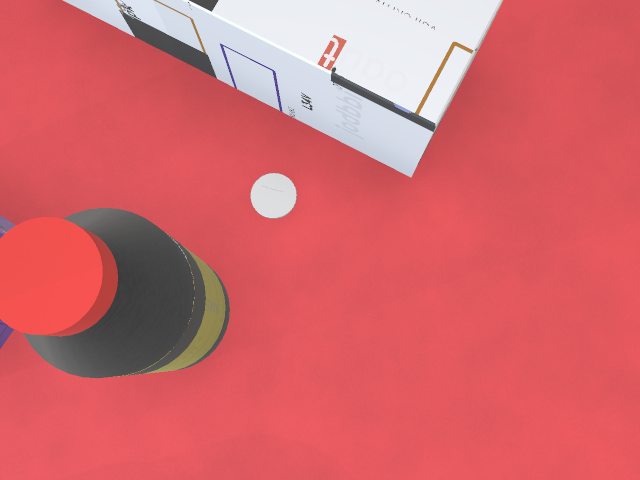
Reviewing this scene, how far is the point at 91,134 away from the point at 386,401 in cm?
18.9

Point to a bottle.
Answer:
(109,294)

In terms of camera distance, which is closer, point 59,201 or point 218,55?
point 218,55

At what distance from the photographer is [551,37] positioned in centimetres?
33.9

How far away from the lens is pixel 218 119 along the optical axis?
0.333 metres

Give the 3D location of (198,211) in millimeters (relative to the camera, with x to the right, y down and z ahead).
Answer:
(-58, -14, 326)

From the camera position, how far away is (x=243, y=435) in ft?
1.013

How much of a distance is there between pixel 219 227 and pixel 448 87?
0.422 ft

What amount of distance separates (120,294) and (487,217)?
0.191m

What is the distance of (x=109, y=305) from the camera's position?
0.184 m

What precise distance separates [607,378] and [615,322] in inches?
1.02

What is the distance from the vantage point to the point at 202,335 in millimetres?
264

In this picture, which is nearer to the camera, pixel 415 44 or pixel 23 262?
pixel 23 262

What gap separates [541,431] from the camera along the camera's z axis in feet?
1.010

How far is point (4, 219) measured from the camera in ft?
1.042

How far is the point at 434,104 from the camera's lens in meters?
0.253

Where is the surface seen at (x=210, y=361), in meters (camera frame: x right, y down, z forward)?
(-0.050, 0.056, 0.314)

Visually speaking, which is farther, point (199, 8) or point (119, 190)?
point (119, 190)
